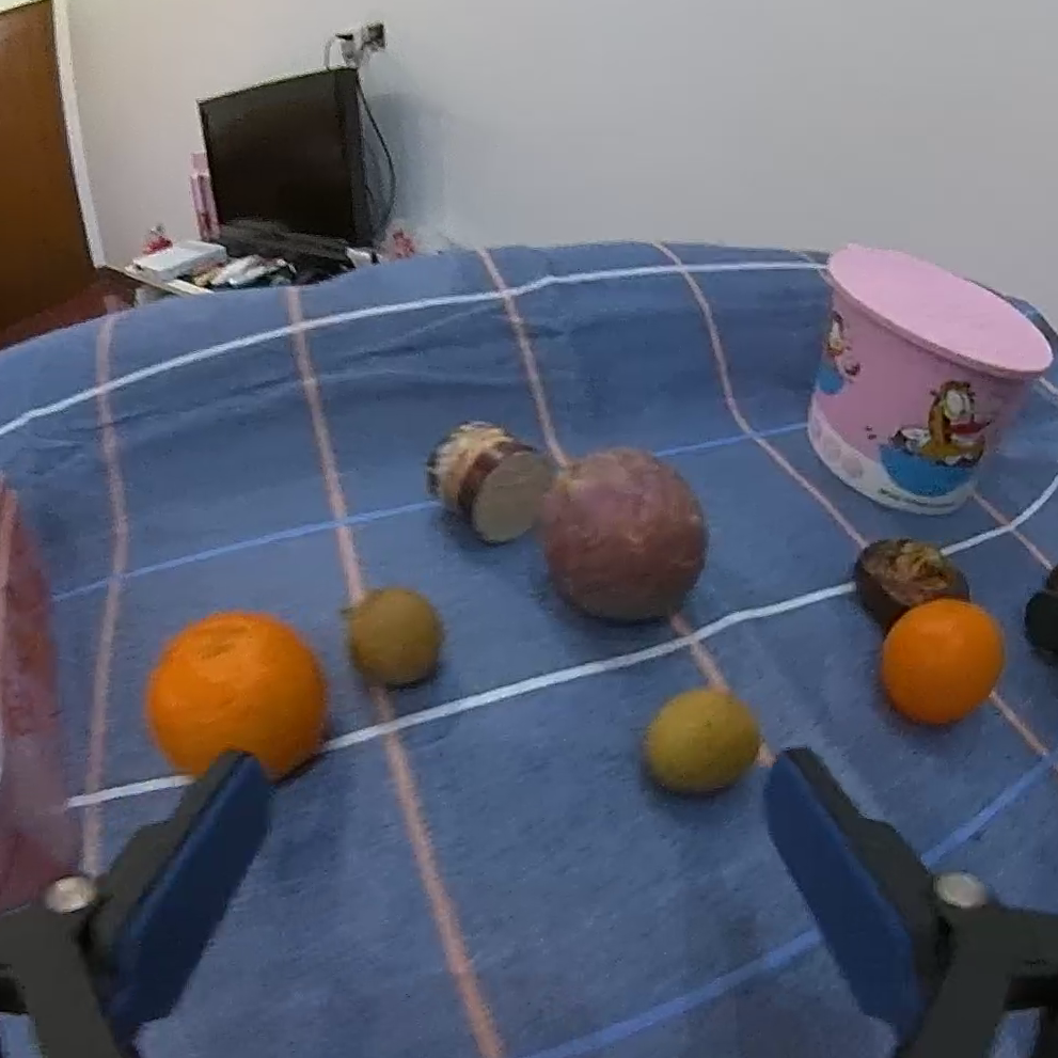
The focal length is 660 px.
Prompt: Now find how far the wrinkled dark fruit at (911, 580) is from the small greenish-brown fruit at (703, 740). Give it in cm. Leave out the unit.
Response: 9.8

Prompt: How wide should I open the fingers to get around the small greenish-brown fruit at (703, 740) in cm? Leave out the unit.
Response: 2.9

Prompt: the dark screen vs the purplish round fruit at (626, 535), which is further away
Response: dark screen

